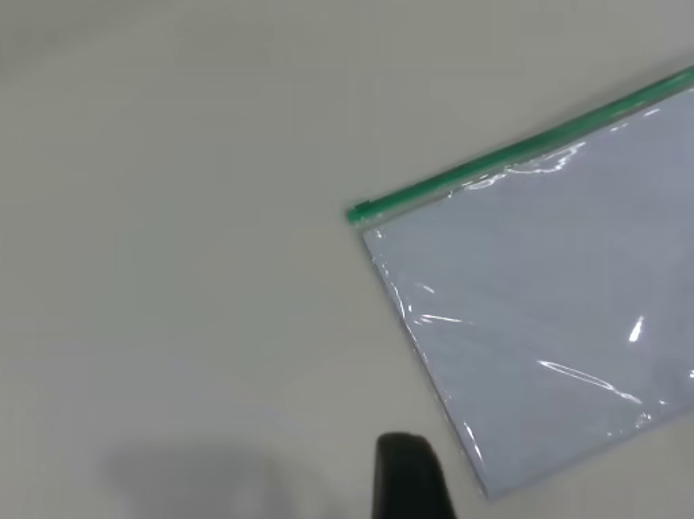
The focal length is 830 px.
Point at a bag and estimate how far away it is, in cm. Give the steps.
Position in the image: (544, 320)
Opposite edges: (519, 141), (640, 431)
Span in the image = √((640 − 519)² + (431 − 141)²) = 314 px
Real span ≈ 23.4 cm
Depth = focal length × real span ÷ span in the image = 830 × 23.4 ÷ 314 = 61.9 cm
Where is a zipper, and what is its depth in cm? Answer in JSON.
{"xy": [502, 157], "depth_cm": 64.1}
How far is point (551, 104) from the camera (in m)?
0.651
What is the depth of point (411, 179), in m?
0.638
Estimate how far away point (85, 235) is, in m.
0.627
